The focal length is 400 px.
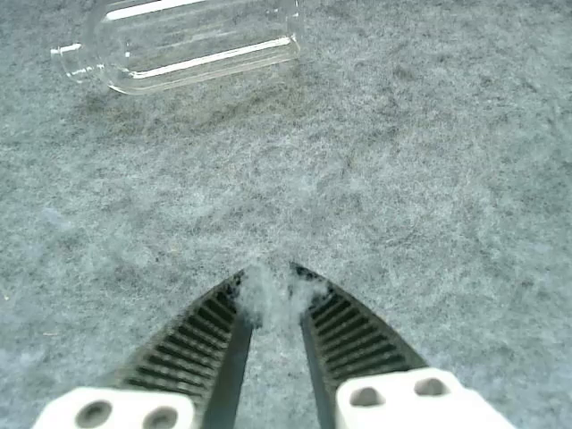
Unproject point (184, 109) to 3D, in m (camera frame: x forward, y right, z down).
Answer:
(0.201, -0.051, -0.052)

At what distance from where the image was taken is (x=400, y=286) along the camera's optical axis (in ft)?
0.549

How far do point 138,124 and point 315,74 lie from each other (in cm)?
9.3

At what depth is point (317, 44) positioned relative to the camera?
0.701 feet

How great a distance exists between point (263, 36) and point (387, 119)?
0.081 metres

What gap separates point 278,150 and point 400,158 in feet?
0.189

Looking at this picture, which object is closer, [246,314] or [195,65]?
[246,314]

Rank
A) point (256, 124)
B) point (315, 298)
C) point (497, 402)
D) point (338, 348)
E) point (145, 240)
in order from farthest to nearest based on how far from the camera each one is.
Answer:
point (256, 124), point (145, 240), point (497, 402), point (315, 298), point (338, 348)

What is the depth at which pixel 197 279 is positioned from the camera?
0.557ft

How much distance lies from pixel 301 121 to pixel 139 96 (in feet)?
0.272

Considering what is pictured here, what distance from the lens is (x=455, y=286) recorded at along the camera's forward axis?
0.167 metres

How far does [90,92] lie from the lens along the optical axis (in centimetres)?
20.6

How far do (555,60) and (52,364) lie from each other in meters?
0.271

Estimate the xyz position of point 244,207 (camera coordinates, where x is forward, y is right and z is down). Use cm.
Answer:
(18.1, -1.9, -0.3)

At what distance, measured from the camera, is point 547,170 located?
18.4 cm

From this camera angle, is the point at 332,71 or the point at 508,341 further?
the point at 332,71

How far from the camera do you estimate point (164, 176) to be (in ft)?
0.615

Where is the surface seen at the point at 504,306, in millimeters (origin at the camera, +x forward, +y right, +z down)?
(164, 88, 37)

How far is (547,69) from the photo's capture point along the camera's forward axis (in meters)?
0.203

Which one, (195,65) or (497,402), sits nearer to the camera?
(497,402)

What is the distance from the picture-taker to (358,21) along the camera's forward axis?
0.218 meters

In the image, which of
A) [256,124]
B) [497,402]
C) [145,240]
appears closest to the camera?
[497,402]

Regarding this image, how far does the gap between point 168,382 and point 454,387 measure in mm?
57
